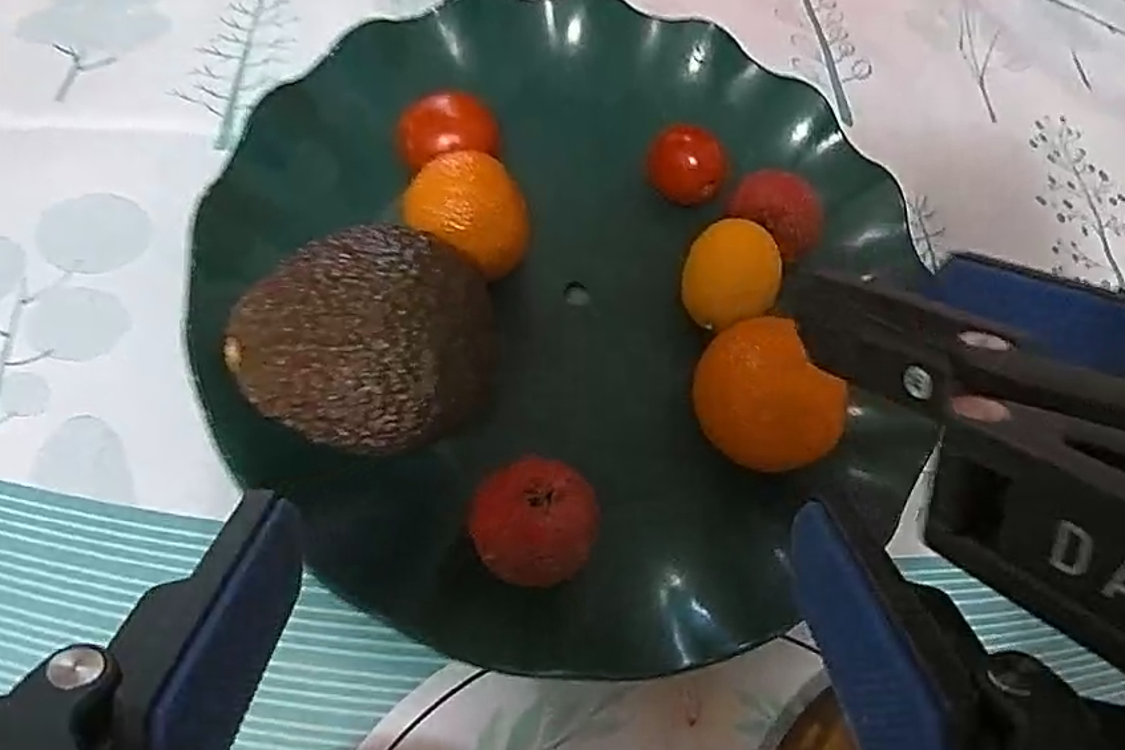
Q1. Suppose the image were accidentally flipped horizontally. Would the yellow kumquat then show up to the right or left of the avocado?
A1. left

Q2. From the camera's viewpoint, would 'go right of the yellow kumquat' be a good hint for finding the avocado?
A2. no

